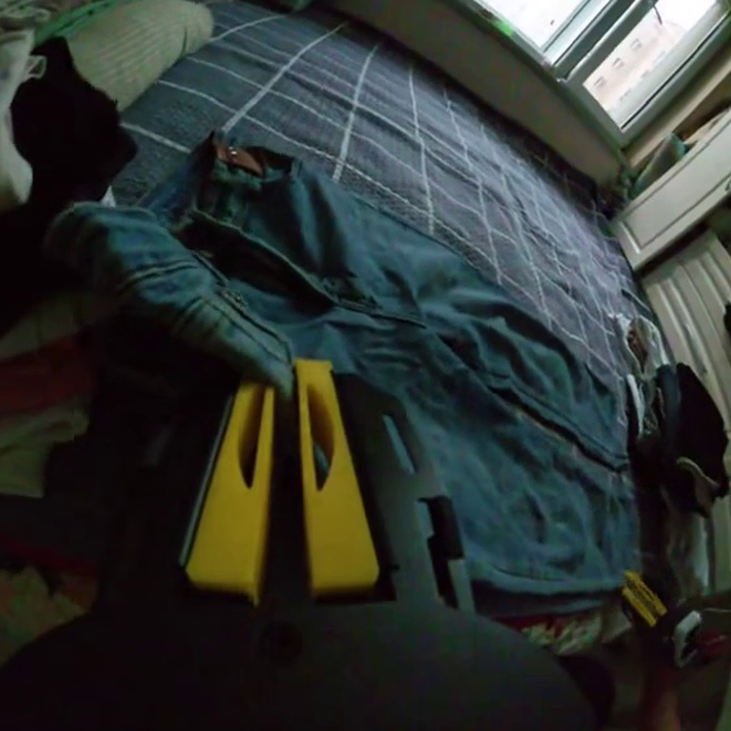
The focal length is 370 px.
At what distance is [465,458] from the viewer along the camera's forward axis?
40.9cm

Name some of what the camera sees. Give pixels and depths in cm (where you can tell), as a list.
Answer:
- bed (386, 105): 87.8 cm
- pillow (146, 30)

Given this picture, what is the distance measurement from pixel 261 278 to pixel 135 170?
0.216 meters

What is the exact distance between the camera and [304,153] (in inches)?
20.97

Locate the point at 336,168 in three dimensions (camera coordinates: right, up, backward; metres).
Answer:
(-0.037, 0.327, -0.560)

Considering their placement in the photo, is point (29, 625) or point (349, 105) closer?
point (29, 625)

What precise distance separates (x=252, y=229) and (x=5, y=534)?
1.186 ft

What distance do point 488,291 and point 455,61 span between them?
1.608 m

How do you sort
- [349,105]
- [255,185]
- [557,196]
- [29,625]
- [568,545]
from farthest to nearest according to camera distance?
1. [557,196]
2. [349,105]
3. [568,545]
4. [255,185]
5. [29,625]

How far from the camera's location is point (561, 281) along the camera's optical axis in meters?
0.998

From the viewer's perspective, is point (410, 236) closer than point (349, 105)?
Yes

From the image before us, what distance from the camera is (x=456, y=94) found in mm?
1506

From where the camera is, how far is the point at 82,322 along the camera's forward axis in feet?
0.615

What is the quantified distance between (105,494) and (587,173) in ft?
8.519

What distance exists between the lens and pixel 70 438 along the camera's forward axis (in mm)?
190

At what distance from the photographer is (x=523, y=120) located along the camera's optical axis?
1.671m

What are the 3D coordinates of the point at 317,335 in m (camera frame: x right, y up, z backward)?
(-0.044, 0.028, -0.341)

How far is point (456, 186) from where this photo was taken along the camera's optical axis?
2.700 ft
